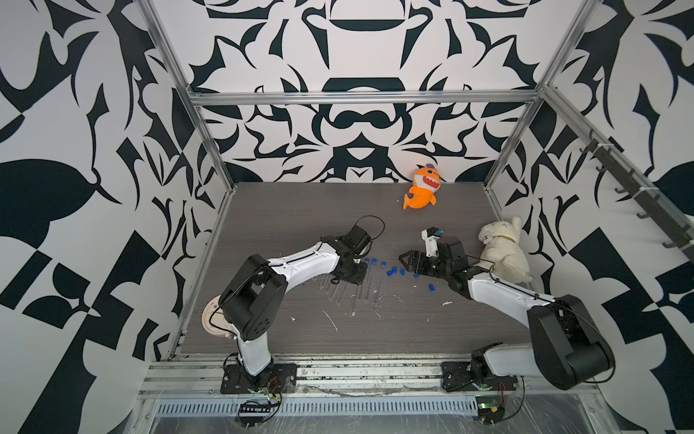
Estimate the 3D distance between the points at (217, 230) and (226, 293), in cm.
72.5
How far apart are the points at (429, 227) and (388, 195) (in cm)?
43.3
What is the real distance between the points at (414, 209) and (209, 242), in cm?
84.3
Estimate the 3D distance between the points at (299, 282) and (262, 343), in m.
0.159
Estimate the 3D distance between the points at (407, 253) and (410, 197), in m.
0.357
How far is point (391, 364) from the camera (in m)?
0.786
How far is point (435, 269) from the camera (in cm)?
77.7
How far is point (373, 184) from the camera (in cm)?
129.6
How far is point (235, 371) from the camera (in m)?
0.763
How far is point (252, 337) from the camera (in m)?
0.483
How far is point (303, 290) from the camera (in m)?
0.927
